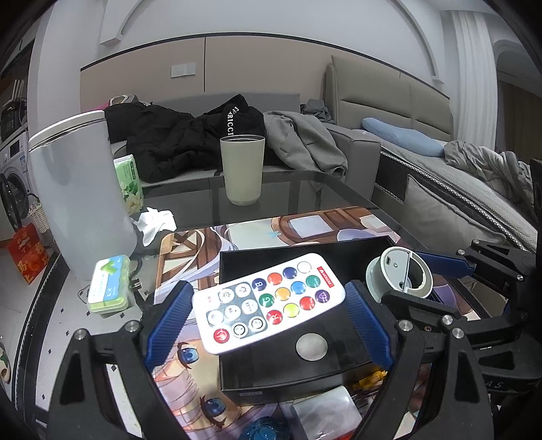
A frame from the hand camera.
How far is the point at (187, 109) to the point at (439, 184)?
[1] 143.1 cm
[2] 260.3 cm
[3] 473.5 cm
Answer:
[1]
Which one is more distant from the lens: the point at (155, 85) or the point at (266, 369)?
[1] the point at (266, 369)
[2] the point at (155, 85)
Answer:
[2]
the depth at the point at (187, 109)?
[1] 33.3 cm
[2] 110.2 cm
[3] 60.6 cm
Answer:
[2]
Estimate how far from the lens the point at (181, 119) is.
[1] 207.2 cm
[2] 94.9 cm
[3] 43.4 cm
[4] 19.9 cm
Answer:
[2]
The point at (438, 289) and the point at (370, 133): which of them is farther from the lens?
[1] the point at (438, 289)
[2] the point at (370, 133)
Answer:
[2]
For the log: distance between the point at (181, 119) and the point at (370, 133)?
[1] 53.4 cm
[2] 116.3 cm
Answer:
[2]
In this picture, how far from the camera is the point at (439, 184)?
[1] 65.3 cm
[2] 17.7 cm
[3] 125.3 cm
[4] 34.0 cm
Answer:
[1]
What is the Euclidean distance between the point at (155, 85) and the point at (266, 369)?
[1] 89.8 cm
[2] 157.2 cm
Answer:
[2]
